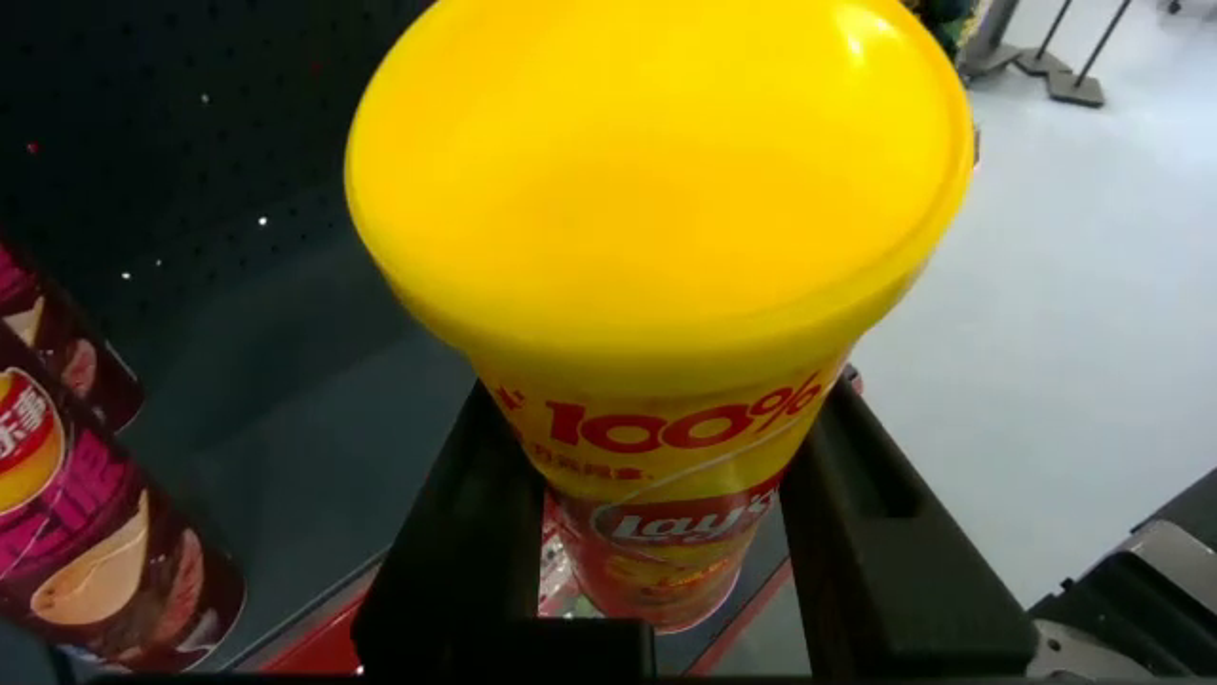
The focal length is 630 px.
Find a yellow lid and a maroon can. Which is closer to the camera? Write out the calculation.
Yellow lid: pixel (653, 172), depth ≈ 5.9 cm
Maroon can: pixel (120, 587), depth ≈ 24.5 cm
Compare the depths: 5.9 < 24.5
Closer: yellow lid
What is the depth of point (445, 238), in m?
0.06
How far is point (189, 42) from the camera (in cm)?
41.5
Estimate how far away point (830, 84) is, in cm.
6.2
